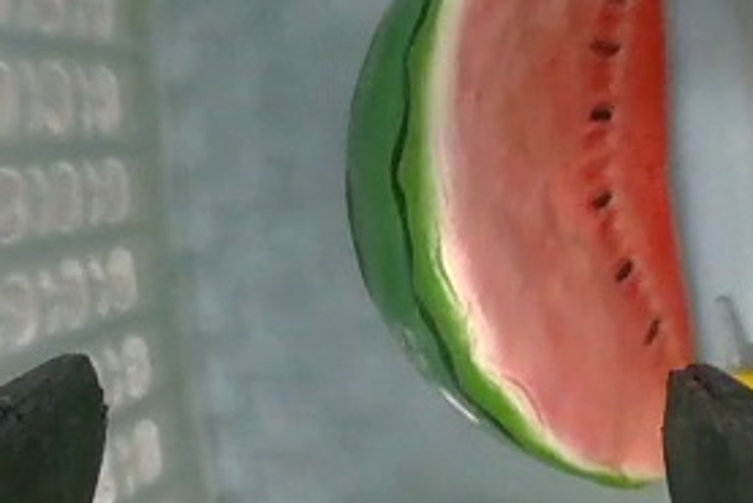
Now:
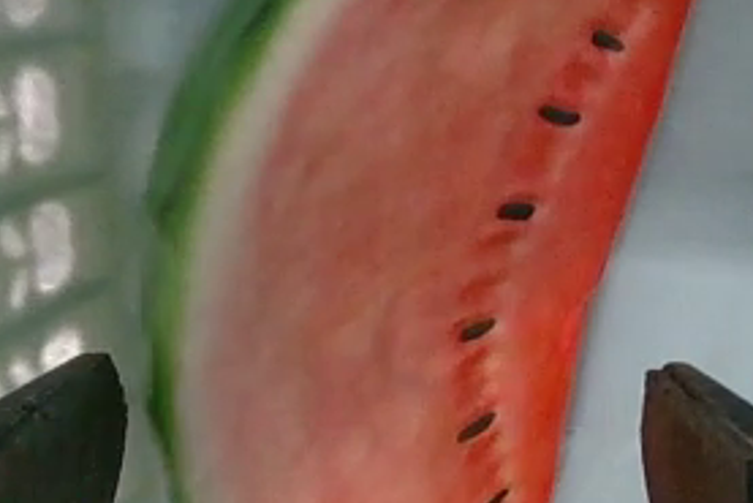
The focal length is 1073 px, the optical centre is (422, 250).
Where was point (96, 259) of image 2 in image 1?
[142, 208]
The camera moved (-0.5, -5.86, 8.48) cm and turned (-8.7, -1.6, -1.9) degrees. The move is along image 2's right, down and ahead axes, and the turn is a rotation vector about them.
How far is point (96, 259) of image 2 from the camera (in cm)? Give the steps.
Match in image 1: (142, 208)
Lens distortion: small
Without the rotation = (142, 208) rotated by (8.7, 1.6, 1.9) degrees = (173, 34)
Disparity in y = 34 - 259 = -225 px
Pixels from centre = 34 - 250 = -216 px
Depth = (focal length · move down - pixels from centre · move ahead) / disparity = (1073 · (-5.86) - (-216) · 8.48) / (-225) = (-6287.78 - (-1831.68)) / (-225) = -4456.1 / (-225) = 19.8 cm
